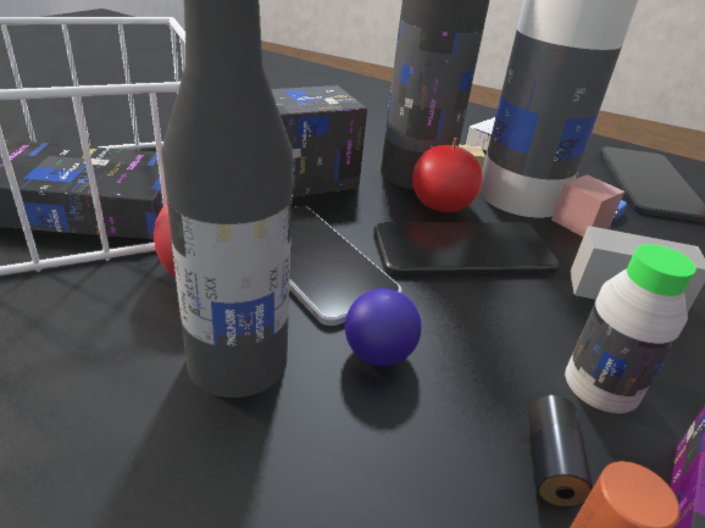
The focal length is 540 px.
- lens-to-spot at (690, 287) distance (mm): 393
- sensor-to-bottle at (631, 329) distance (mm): 293
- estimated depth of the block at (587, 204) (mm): 482
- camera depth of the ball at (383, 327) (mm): 311
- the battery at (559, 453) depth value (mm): 268
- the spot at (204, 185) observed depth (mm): 233
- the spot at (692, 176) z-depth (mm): 635
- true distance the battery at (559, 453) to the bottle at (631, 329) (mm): 79
